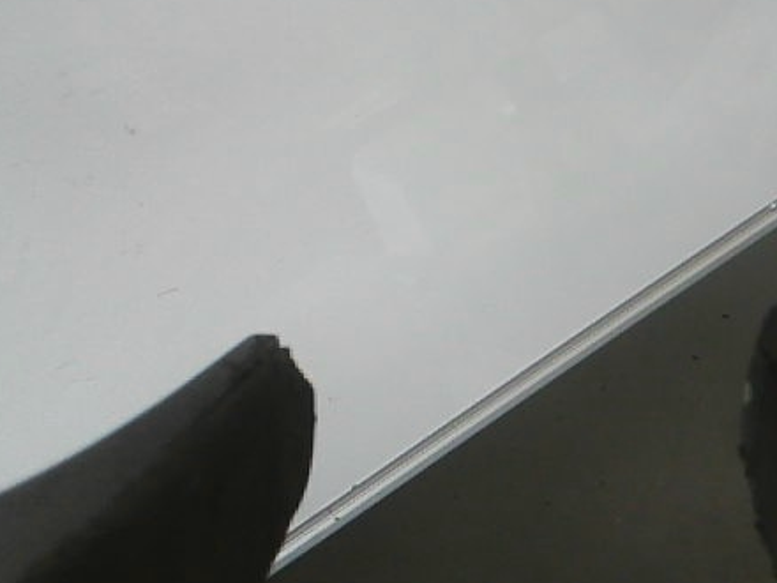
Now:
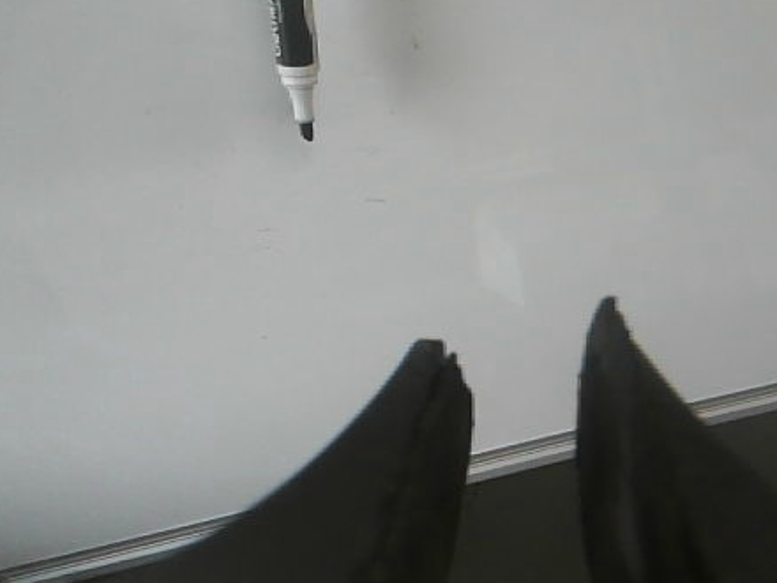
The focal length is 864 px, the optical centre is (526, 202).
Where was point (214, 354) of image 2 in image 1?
hidden
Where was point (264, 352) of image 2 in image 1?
hidden
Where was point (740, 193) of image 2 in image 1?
[541, 138]
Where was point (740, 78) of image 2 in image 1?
[493, 33]
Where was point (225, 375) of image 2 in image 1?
hidden
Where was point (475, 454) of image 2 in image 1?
[386, 467]
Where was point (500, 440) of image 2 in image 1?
[405, 445]
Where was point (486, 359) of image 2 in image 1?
[356, 384]
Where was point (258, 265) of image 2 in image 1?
[72, 402]
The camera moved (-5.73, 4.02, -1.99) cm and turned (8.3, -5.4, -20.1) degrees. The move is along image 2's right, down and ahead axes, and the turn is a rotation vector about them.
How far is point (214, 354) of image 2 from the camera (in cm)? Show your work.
Same point in image 1: hidden, so can't triangulate
Depth by eye ≈ 38.6 cm
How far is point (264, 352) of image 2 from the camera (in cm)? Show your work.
Same point in image 1: hidden, so can't triangulate
Depth by eye ≈ 39.0 cm
